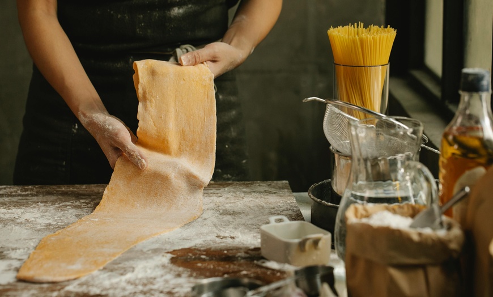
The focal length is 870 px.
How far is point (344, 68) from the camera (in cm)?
162.1
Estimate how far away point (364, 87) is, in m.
1.614
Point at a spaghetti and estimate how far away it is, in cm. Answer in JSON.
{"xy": [362, 63], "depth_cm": 160.8}
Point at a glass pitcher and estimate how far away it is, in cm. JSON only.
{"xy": [384, 169], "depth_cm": 137.3}
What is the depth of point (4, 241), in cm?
161.0
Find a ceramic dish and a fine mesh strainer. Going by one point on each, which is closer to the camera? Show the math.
Ceramic dish: pixel (294, 242), depth ≈ 145.2 cm
Fine mesh strainer: pixel (343, 119), depth ≈ 162.2 cm
Comparison: 145.2 < 162.2
Closer to the camera: ceramic dish
